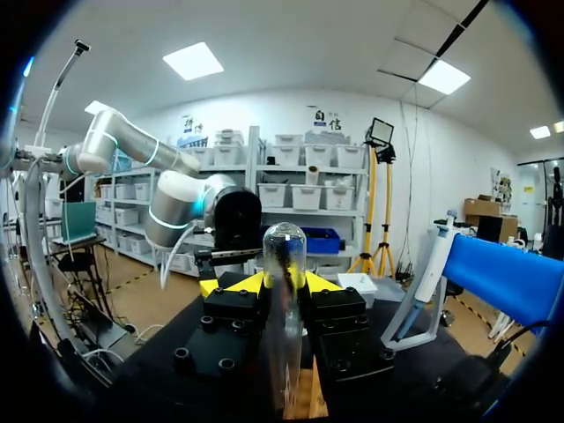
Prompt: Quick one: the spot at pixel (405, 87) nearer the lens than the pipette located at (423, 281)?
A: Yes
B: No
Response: B

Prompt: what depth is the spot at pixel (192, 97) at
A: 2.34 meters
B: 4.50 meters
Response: A

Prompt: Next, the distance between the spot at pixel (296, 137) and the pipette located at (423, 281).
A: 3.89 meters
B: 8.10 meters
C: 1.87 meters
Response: C

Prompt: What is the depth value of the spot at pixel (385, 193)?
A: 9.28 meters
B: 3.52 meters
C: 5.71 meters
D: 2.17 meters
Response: D

